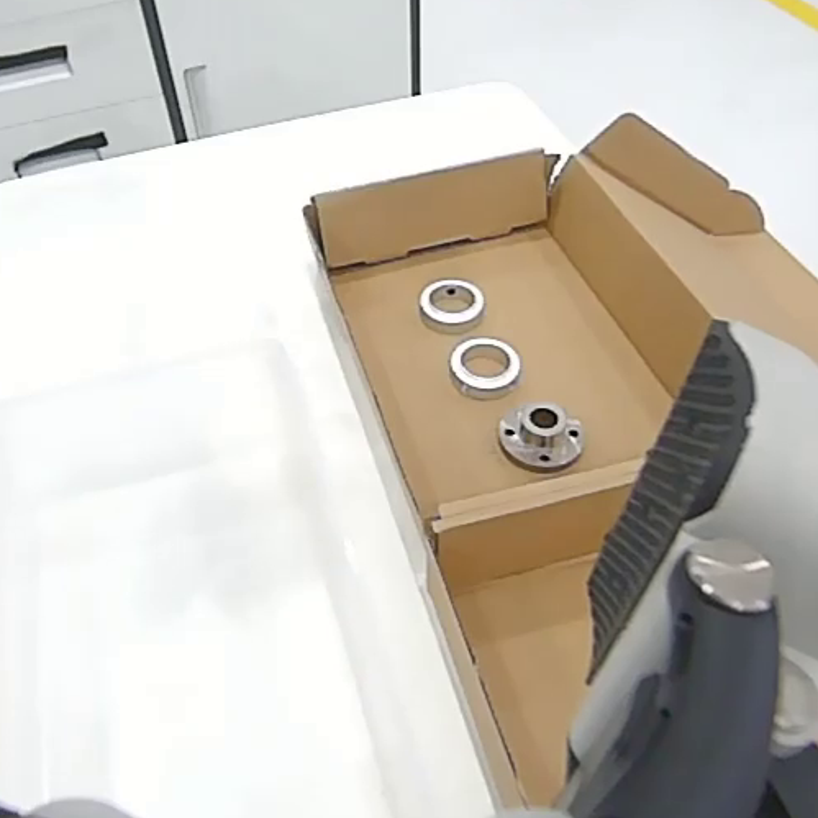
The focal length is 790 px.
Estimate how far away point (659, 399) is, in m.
0.549
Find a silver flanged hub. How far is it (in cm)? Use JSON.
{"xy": [541, 438], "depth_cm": 52.0}
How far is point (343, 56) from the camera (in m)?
1.128
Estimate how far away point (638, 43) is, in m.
2.303
